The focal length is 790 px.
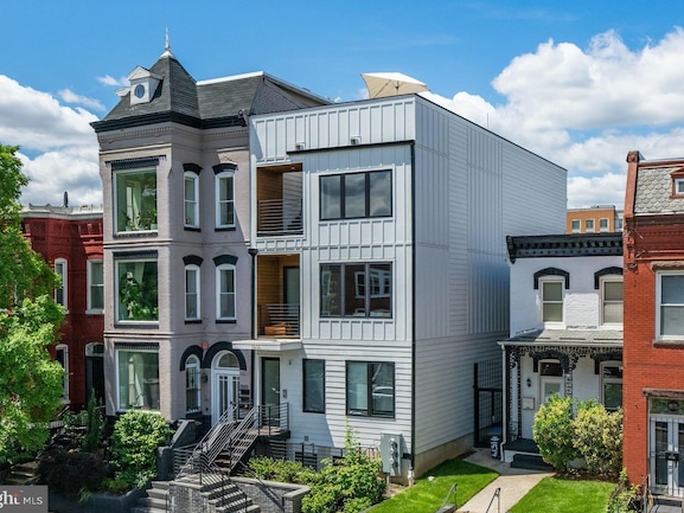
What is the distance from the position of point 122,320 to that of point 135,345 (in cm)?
112

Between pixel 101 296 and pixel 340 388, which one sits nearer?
pixel 340 388

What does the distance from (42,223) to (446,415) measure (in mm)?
17740

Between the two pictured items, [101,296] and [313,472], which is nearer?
[313,472]

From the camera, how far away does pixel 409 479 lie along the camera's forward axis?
24.1 metres

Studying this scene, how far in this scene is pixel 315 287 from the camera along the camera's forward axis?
85.4ft

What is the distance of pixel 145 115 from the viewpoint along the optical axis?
2803 centimetres

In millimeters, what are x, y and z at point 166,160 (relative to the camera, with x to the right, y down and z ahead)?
(-6141, -3361, 27748)

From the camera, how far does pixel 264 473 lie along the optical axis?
79.7 ft

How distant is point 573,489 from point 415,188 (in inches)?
390

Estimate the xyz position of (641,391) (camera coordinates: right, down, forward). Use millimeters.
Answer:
(7996, 3603, 21107)

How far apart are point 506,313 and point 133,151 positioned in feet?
51.3

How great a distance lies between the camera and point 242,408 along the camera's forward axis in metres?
27.7

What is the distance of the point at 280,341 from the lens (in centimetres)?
2596

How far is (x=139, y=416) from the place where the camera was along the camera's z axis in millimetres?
26859

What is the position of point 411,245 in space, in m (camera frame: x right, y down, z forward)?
(2.17, -0.33, 24.56)

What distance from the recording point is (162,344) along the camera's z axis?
27.9 m

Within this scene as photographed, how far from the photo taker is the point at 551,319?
1057 inches

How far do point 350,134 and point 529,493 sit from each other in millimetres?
12234

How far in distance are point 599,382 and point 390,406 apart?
666cm
